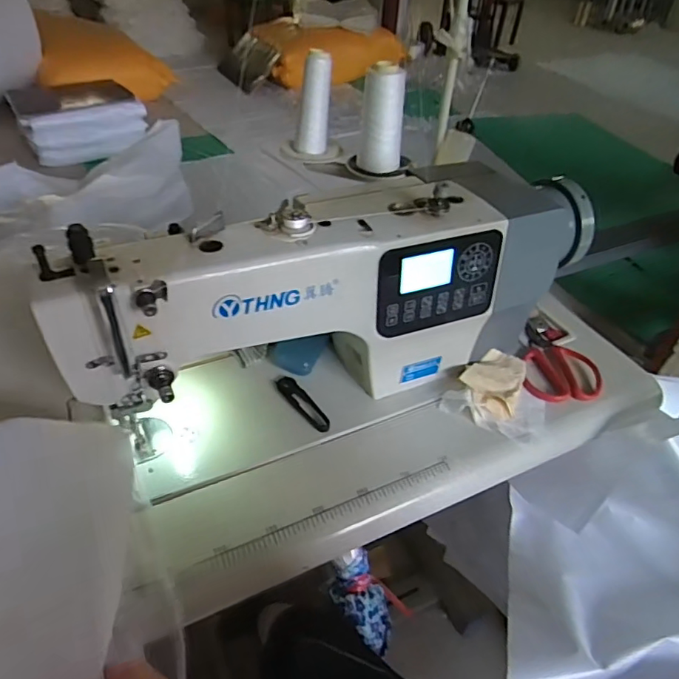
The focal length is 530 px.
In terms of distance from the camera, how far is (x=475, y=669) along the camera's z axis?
1.141 m

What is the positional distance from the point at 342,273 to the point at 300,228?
59 mm

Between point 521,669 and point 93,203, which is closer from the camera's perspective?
point 521,669

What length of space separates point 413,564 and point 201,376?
0.803 metres

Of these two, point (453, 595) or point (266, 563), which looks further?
point (453, 595)

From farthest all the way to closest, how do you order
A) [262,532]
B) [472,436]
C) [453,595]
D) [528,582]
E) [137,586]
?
[453,595] → [528,582] → [472,436] → [262,532] → [137,586]

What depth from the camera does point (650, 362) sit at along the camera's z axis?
5.607ft

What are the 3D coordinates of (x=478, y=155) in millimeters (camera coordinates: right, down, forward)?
(672, -886, 2548)

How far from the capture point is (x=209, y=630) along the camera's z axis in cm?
98.2

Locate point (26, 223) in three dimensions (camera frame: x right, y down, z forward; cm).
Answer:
(-94.7, -35.1, 160.1)

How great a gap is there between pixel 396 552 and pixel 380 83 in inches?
39.56

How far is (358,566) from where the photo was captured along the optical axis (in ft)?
2.300

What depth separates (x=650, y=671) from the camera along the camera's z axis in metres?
0.591

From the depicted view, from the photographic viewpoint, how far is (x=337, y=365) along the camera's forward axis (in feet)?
2.269

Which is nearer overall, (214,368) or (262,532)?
(262,532)

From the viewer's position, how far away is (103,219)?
1.641m

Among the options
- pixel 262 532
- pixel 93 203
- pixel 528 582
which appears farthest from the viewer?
pixel 93 203

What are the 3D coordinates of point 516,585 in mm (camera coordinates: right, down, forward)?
(230, 320, 686)

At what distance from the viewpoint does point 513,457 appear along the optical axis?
610mm

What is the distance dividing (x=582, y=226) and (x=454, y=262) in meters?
0.203

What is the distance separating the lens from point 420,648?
1.236m

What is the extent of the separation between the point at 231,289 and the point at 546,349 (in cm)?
47.0

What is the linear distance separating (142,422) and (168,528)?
0.458ft
